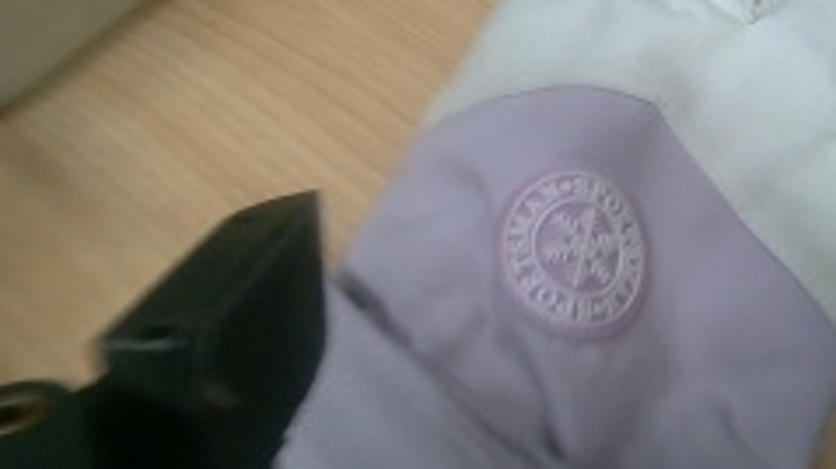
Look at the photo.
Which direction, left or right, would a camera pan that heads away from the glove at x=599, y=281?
left
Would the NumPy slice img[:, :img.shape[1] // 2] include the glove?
no
